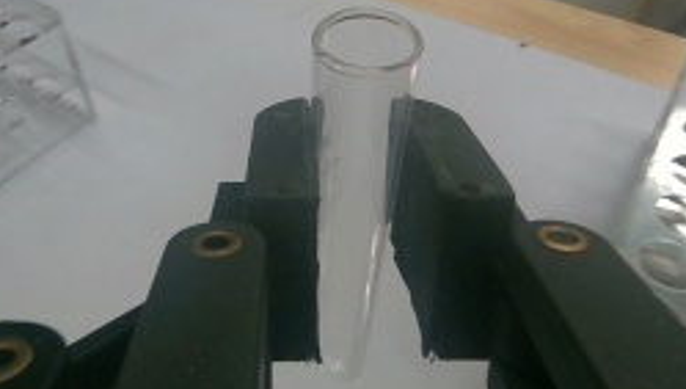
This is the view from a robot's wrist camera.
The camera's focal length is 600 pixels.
Q1. Roughly how far is the spot at pixel column 370, row 211 from the spot at pixel column 125, row 59 in the actual scene?
A) 5.2 inches
B) 13.4 inches
C) 8.3 inches
D) 3.2 inches
A1. B)

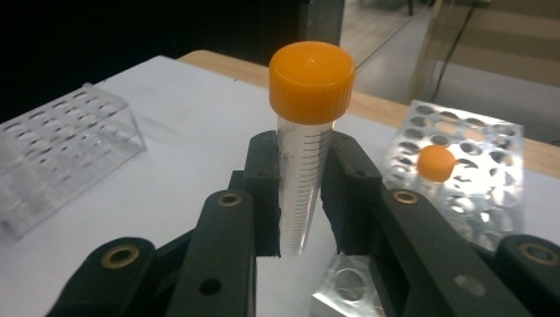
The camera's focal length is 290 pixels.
Q2. Roughly how far is the orange cap at column 312, row 87 from the spot at pixel column 229, row 106 in the actual scene?
A) 15.6 inches
B) 2.4 inches
C) 4.4 inches
D) 8.3 inches
A2. A)

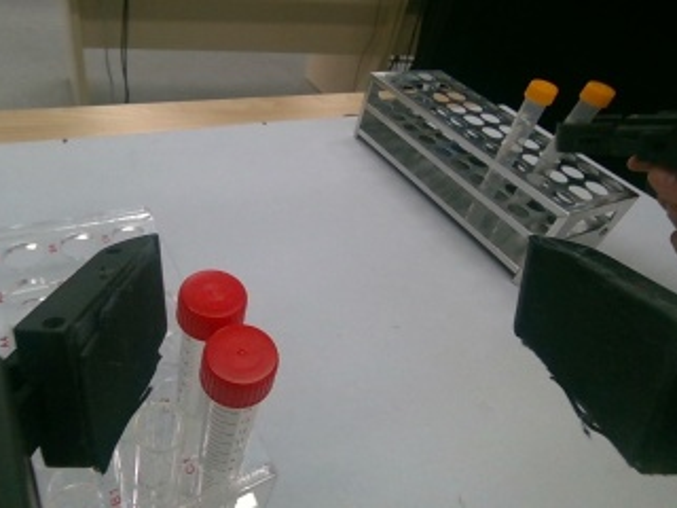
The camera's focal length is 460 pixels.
Q3. Roughly how far is the spot at pixel column 498, row 68 from the red caps at column 225, row 337 in the actual scene?
A) 54.7 inches
B) 17.8 inches
C) 31.2 inches
A3. A)

